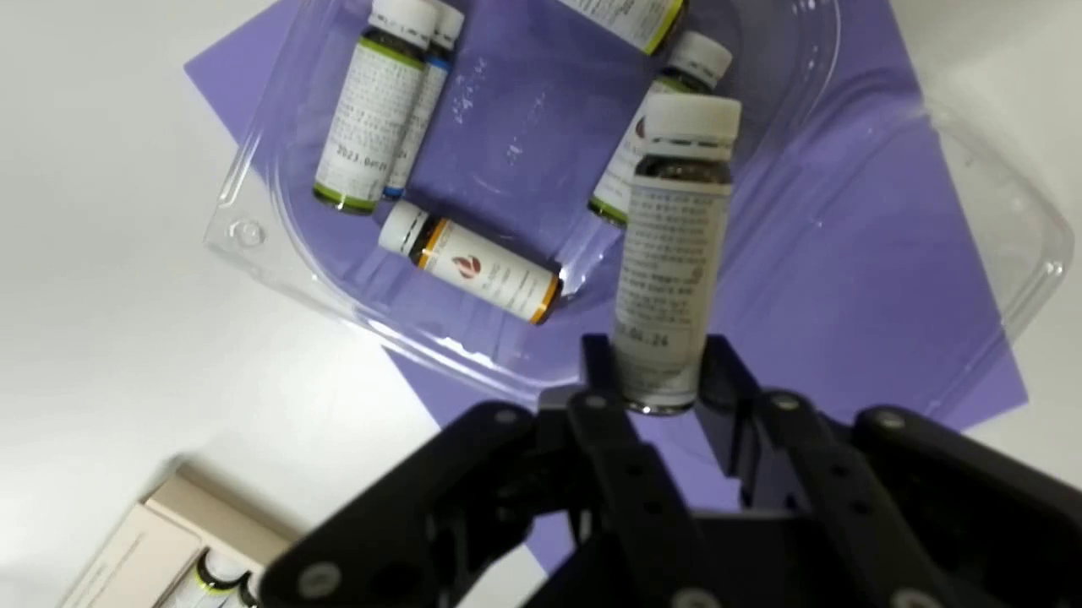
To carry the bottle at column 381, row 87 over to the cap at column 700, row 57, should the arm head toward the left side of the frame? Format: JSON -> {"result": "no"}
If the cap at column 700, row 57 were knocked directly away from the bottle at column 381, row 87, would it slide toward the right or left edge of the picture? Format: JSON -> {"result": "right"}
